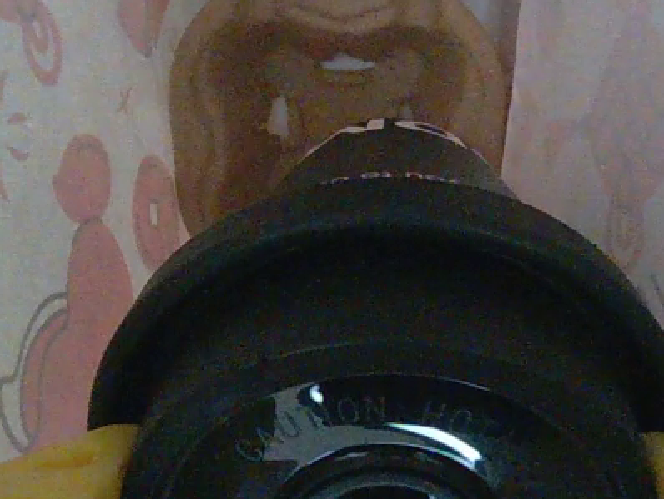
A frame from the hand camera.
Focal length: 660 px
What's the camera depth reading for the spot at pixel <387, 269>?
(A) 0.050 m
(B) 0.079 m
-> B
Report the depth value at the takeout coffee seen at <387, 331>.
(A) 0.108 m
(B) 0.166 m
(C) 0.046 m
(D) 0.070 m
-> D
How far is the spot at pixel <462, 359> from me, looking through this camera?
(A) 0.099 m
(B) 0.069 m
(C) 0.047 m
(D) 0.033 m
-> B
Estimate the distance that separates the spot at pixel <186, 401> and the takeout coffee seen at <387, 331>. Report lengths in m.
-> 0.024 m
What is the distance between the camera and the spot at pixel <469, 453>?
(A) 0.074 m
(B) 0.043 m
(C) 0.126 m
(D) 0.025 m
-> A
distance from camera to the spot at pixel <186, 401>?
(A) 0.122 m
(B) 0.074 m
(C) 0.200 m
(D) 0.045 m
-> B
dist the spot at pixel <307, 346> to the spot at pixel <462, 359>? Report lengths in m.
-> 0.016 m
